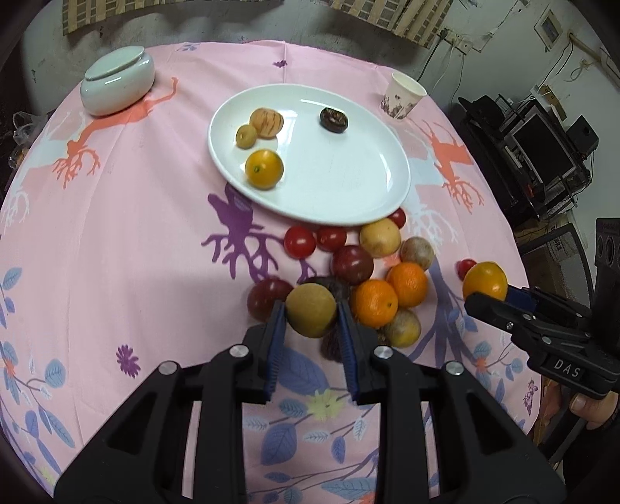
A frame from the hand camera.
- What's the range from the camera to the spot at <159, 76>? Measure in millimeters.
- 275 millimeters
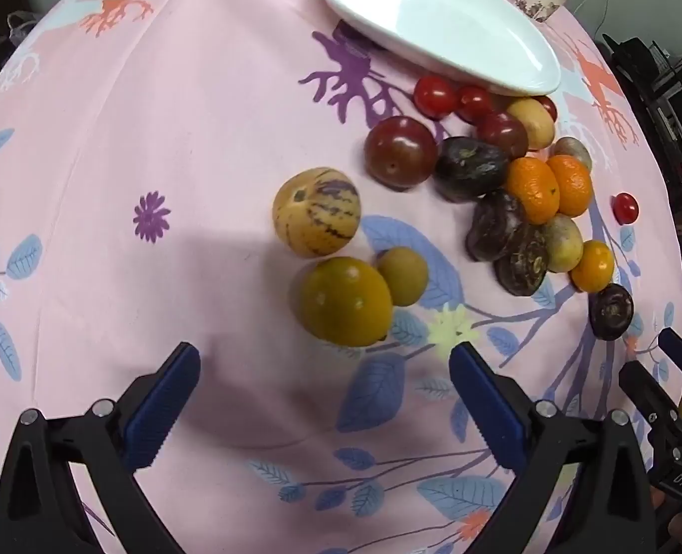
- What's the range from the camera to the spot at <101, 105>? Measure in millimeters.
- 143 millimeters
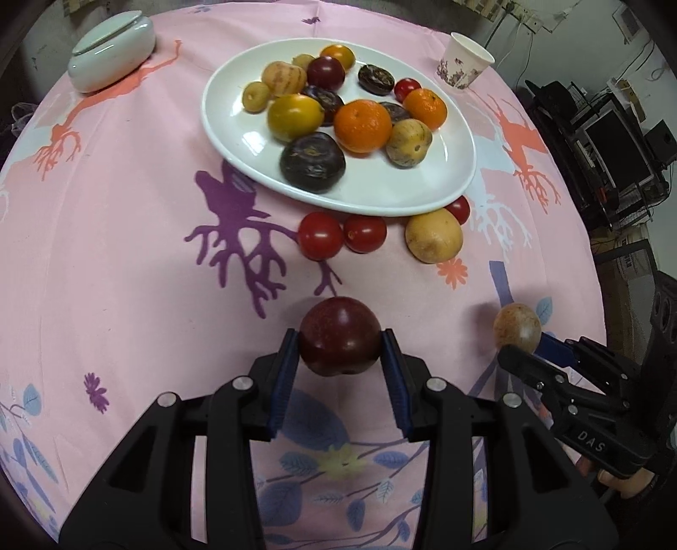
- What's the range from the camera to the spot at <468, 149>? Measure in millimeters.
- 211 millimeters
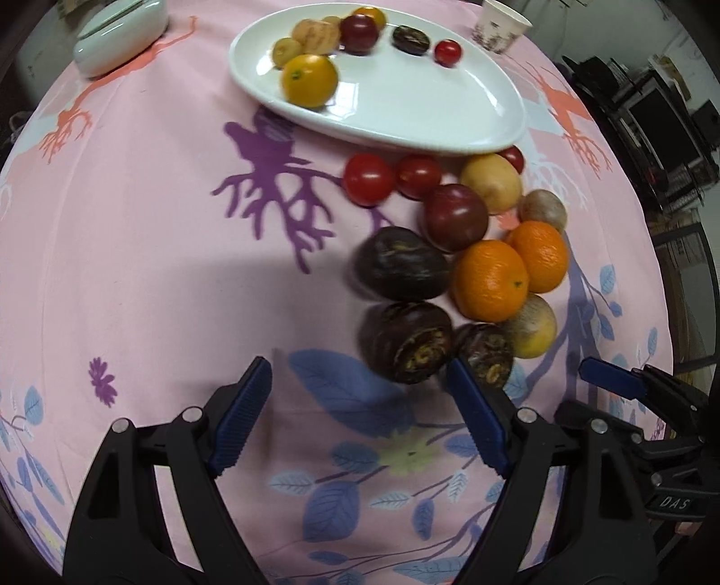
- What's the range from the camera to the spot at <544, 210>? Measure in millimeters.
- 161 millimeters
